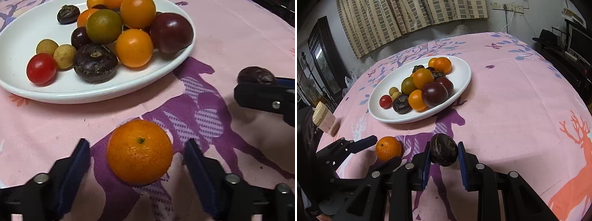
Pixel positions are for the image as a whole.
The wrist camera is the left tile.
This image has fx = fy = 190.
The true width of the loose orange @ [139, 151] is 43 mm.
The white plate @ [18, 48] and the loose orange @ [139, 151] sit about 217 mm from each other.
